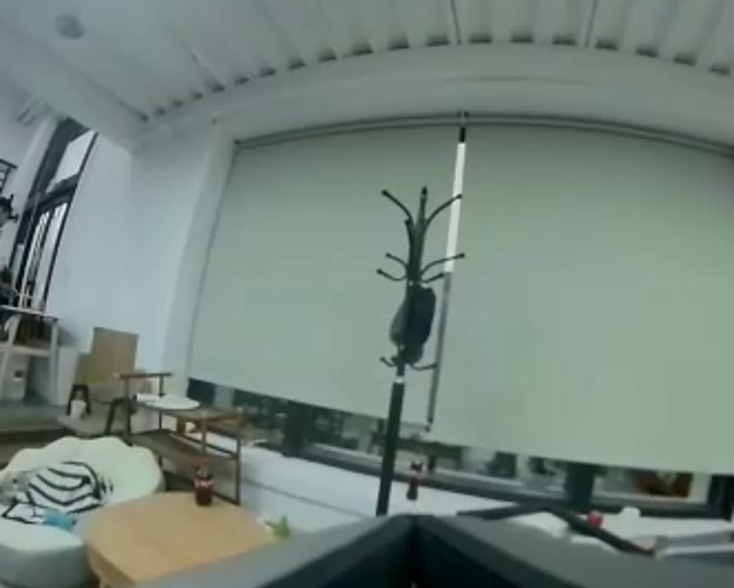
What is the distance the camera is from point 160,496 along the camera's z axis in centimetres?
96.6

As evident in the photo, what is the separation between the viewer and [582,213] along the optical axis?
1.581 m

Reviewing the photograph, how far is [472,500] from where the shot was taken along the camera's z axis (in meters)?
1.433

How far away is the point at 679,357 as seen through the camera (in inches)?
48.69

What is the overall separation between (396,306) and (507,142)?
1166mm

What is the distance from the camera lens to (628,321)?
1.371 metres

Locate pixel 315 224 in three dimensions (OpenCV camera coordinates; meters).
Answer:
(-0.326, -0.440, 2.113)

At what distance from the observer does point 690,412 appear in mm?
1146

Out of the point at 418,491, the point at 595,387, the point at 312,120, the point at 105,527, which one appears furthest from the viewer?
the point at 312,120

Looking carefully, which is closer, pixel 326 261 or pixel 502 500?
pixel 502 500

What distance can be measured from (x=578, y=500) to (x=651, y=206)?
1.623 metres

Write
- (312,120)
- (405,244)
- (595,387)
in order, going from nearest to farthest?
(595,387), (405,244), (312,120)

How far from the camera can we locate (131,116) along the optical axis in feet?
8.565

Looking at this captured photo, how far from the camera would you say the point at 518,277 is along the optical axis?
161.7 centimetres

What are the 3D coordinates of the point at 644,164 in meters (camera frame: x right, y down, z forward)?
(1.537, -0.800, 1.517)

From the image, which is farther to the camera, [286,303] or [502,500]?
[286,303]

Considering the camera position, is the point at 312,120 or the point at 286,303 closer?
the point at 286,303

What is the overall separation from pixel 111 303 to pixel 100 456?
1.522 meters

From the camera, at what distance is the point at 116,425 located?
160.7 cm

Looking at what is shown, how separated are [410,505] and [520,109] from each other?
225.8 centimetres

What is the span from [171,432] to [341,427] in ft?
3.451

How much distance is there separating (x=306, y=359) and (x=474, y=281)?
40.80 inches

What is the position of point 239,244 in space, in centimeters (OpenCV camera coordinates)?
(-88.1, -35.8, 229.6)
